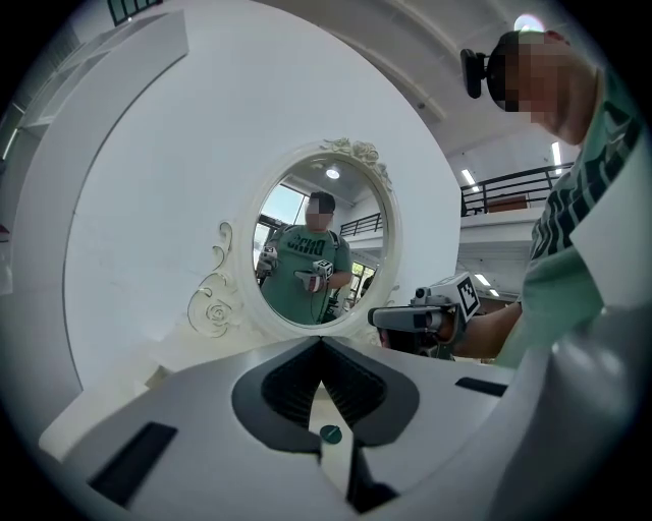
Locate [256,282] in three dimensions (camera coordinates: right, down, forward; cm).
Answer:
(-17.7, 5.4, 37.1)

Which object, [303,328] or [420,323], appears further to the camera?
[303,328]

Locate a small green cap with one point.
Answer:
[329,432]

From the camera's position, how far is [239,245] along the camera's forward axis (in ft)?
1.130

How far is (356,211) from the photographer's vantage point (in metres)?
0.515

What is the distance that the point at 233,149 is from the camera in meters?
0.325

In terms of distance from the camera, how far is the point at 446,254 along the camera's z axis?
0.746 m

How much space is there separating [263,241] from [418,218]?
2.050 feet

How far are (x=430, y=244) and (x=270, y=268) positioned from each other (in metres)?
0.706

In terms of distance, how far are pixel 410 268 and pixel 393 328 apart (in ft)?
1.587

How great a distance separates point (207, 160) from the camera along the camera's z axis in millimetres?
302

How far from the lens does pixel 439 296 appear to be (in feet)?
0.689

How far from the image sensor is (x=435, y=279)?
0.696 meters

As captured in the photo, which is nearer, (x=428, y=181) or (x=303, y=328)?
(x=303, y=328)

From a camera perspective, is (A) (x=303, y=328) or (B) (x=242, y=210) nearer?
(B) (x=242, y=210)

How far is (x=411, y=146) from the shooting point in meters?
0.592

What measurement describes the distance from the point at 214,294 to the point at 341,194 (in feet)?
1.563

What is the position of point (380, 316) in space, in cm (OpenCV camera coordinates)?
(7.3, 7.4, 19.1)
